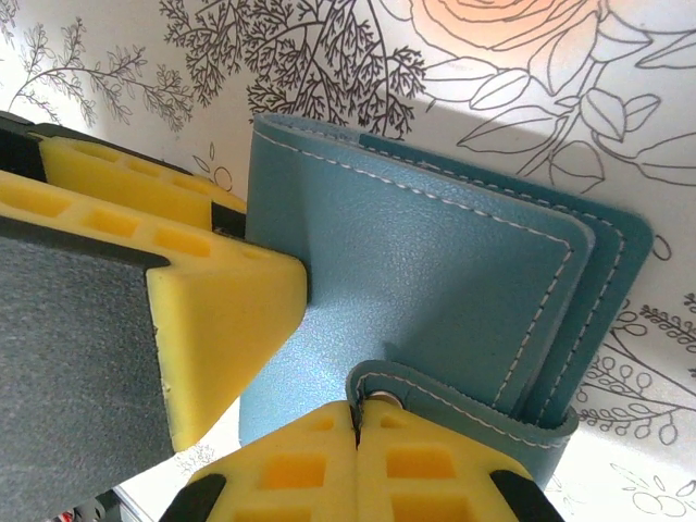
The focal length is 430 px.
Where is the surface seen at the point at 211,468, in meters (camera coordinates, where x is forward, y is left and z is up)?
(0.064, 0.021, -0.032)

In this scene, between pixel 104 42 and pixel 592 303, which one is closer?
pixel 592 303

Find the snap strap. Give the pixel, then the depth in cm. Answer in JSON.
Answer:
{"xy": [468, 408], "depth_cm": 8.2}

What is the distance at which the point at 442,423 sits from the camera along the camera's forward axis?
0.085m

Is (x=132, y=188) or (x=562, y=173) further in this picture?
(x=132, y=188)

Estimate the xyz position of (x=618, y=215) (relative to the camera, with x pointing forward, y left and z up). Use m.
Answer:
(0.069, -0.044, 0.007)

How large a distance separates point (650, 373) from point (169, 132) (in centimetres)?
13.8

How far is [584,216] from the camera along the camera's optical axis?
71 mm

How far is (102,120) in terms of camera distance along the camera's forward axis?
14.8 cm

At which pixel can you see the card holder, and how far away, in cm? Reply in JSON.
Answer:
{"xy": [435, 261], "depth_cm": 7.7}

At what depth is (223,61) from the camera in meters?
0.109

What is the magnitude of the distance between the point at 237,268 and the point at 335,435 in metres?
0.034

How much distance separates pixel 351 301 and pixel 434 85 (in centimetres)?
4.7

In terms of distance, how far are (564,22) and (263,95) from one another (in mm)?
68

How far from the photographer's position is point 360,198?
0.081 m

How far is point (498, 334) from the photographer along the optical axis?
7.6 cm

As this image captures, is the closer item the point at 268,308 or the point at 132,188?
the point at 268,308

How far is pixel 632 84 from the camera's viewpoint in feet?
0.216

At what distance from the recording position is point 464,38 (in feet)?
0.251
